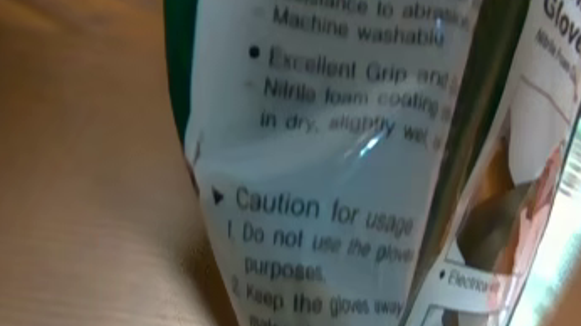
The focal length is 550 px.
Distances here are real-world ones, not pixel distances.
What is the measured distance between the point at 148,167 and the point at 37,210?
5.1 cm

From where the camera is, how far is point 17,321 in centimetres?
24.1

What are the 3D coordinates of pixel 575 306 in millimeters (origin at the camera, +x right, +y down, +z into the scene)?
(133, 67, 243)

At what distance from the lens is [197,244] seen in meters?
0.240

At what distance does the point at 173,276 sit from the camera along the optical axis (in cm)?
24.0

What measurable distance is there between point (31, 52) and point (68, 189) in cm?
5.8

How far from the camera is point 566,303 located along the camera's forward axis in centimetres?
24.2

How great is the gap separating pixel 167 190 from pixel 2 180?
6.9 cm

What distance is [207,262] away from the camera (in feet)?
0.788

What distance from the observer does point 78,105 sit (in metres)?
0.236

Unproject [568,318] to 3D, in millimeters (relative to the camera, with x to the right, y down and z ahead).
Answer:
(130, 73, 243)

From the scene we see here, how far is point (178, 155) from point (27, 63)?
0.236 feet

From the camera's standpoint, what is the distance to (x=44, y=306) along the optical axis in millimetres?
241

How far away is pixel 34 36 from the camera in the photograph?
234mm

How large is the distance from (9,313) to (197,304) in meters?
0.082

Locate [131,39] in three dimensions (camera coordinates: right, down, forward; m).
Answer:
(-0.065, -0.051, 0.235)

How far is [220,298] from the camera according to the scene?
24.1 centimetres

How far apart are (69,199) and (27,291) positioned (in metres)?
0.045
